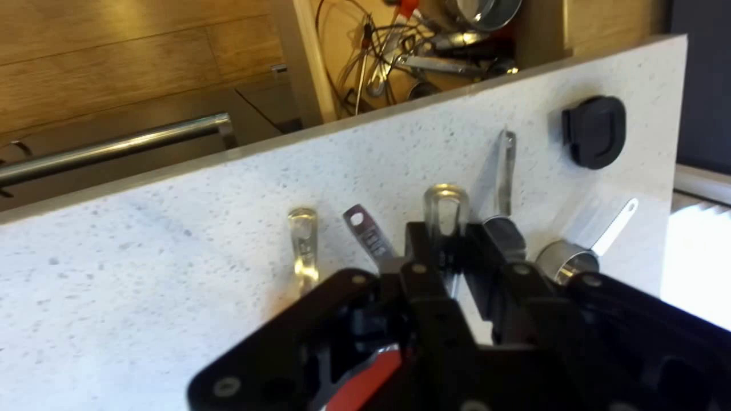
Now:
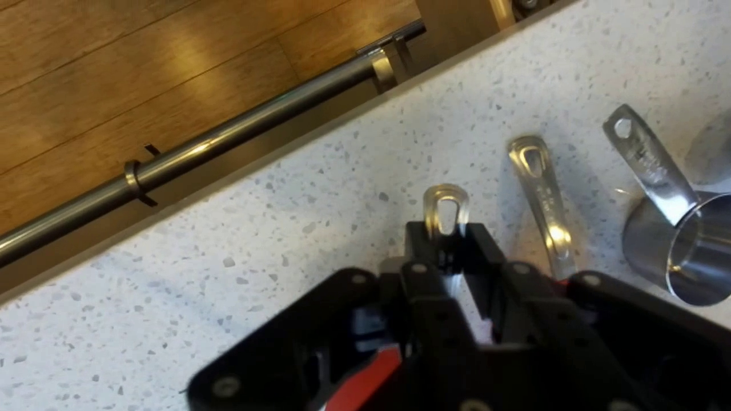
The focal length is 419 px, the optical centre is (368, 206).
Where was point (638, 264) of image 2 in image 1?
hidden
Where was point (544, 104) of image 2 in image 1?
[319, 189]
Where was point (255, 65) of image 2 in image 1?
[177, 48]
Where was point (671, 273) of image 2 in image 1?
hidden
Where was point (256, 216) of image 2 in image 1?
[80, 232]
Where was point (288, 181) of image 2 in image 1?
[111, 212]
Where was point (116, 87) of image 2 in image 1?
[18, 33]
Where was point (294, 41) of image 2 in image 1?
[222, 35]
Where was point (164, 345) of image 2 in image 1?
out of view
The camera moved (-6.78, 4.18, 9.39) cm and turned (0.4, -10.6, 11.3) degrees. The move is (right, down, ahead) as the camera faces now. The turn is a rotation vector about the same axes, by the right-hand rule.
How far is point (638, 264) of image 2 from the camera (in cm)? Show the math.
Match in image 1: hidden, so can't triangulate
Estimated depth ~ 23.5 cm
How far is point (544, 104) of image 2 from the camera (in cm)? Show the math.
Match in image 1: (319, 189)
Lens distortion: small
Corrected for the turn = (319, 189) rotated by (-0.4, 10.6, -11.3) degrees = (394, 194)
Disparity in x = 394 - 544 = -150 px
Pixels from centre = 394 - 368 = 26 px
Depth = (focal length * move right - pixels from centre * move ahead) / disparity = (419 * (-6.78) - 26 * 9.39) / (-150) = (-2840.82 - 244.14) / (-150) = -3084.96 / (-150) = 20.6 cm
